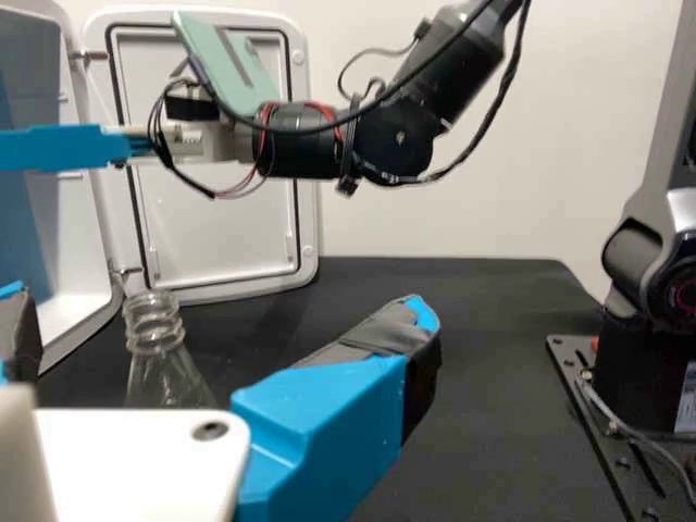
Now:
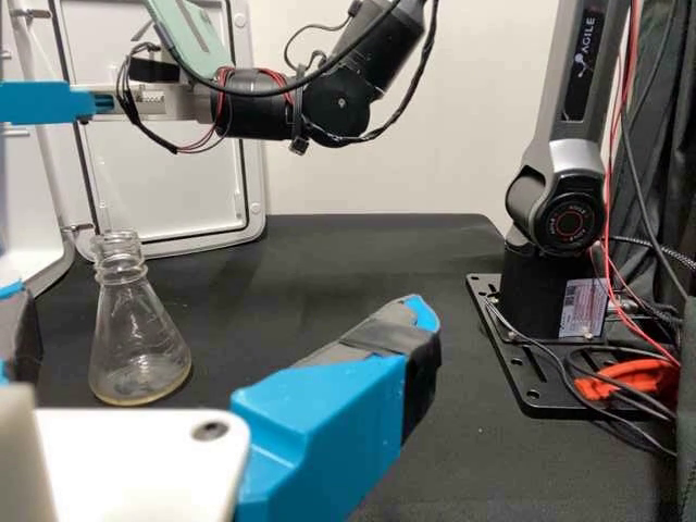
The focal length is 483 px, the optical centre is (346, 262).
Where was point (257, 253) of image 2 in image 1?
[307, 299]
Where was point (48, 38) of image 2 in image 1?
[104, 80]
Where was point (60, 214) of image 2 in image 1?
[109, 258]
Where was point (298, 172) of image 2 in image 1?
[355, 213]
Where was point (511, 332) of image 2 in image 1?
[612, 422]
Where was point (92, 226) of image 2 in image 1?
[141, 270]
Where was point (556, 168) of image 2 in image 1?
[677, 225]
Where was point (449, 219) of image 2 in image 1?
[520, 265]
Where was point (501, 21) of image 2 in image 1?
[582, 51]
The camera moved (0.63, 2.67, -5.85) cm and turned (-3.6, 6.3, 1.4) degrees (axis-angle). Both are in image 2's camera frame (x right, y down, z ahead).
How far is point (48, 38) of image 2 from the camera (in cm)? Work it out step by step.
Match in image 1: (104, 80)
Lens distortion: small
Corrected for the turn = (104, 80) rotated by (3.6, -6.3, -1.4) degrees = (20, 38)
Parallax in x = 20 - 48 = -28 px
Pixels from centre = 20 - 346 = -326 px
Depth = (focal length * move right - pixels from centre * move ahead) / parallax = (483 * 0.63 - (-326) * (-5.85)) / (-28) = (304.29 - 1907.1) / (-28) = -1602.81 / (-28) = 57.2 cm
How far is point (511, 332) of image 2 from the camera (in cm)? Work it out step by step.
Match in image 1: (612, 422)
Lens distortion: small
Corrected for the turn = (612, 422) rotated by (3.6, -6.3, -1.4) degrees = (546, 376)
Parallax in y = 376 - 332 = 44 px
Pixels from centre = 376 - 262 = 114 px
Depth = (focal length * move down - pixels from centre * move ahead) / parallax = (483 * 2.67 - 114 * (-5.85)) / 44 = (1289.61 - (-666.9)) / 44 = 1956.51 / 44 = 44.5 cm
